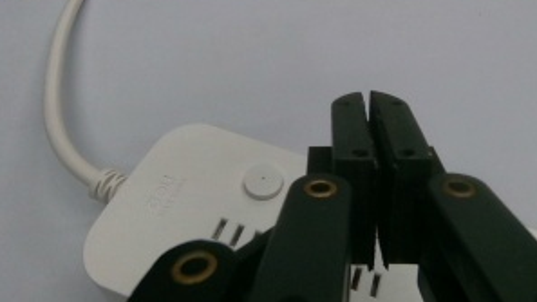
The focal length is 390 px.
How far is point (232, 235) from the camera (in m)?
0.13
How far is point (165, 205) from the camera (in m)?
0.14
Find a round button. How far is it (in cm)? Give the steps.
Position in the image: (263, 179)
Edges: (243, 181), (282, 181)
Span in the image = 282 - 243 = 39 px
Real span ≈ 1.4 cm
Depth = focal length * real span / span in the image = 390 * 1.4 / 39 = 14.0 cm
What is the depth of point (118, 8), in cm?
25.1
